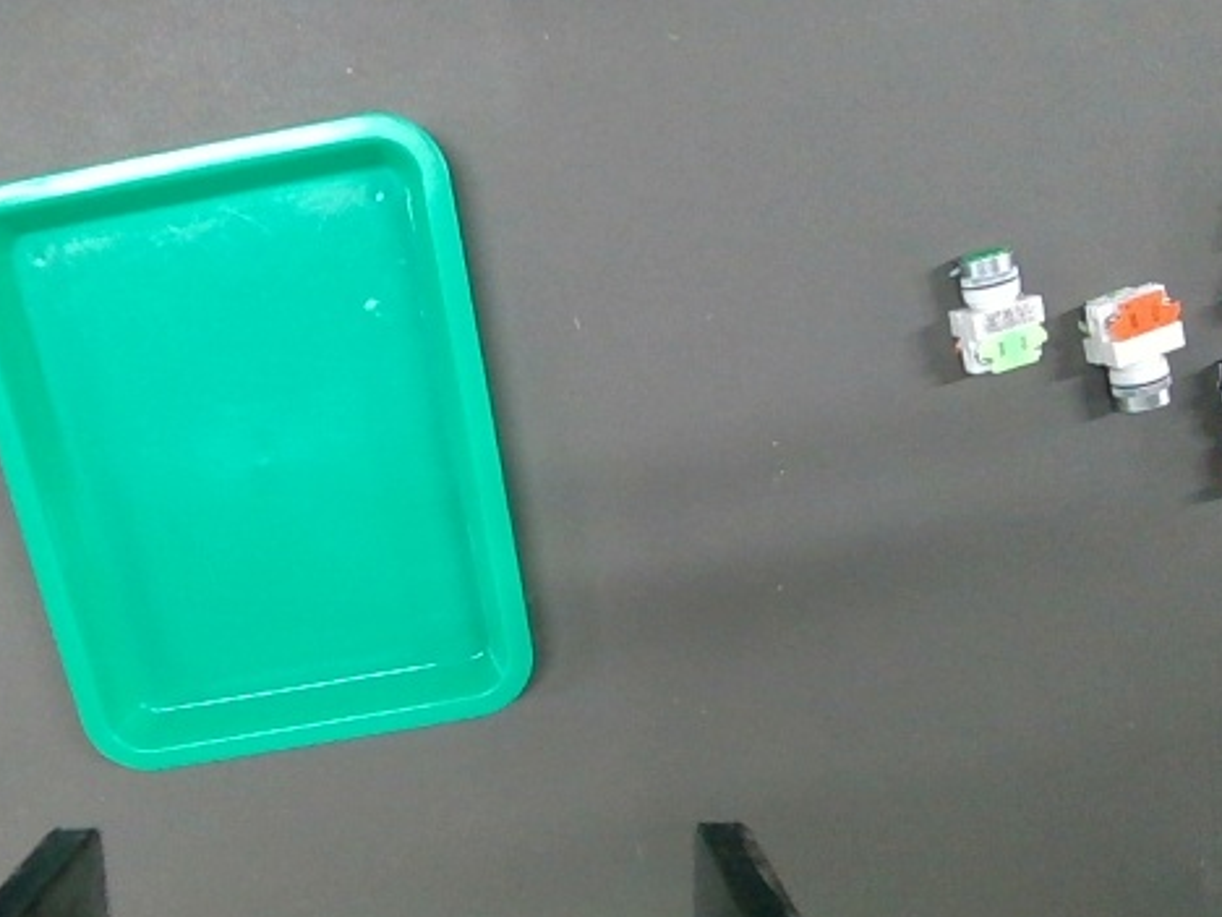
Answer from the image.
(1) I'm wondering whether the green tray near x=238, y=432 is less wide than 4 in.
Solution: Nope.
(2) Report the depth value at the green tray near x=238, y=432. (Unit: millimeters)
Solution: About 567 mm.
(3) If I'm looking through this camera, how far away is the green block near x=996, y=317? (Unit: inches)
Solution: About 21 in.
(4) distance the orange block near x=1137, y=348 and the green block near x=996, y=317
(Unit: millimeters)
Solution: About 78 mm.
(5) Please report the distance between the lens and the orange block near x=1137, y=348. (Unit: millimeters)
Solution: About 529 mm.
